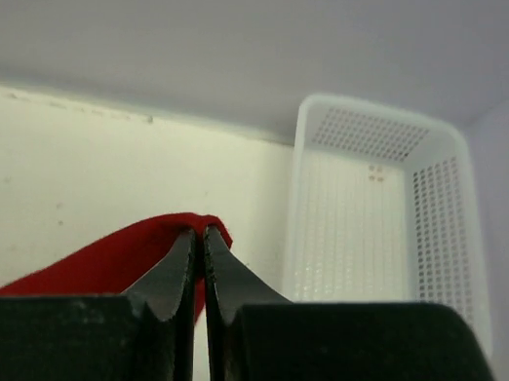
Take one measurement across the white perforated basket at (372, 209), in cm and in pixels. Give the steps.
Physical size ≈ 27.0 cm
Opposite edges: (288, 215), (481, 231)
Apparent size = √((481 − 288)² + (231 − 215)²) = 194 px
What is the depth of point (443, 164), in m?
0.595
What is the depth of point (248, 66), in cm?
54.5
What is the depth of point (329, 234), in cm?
60.1
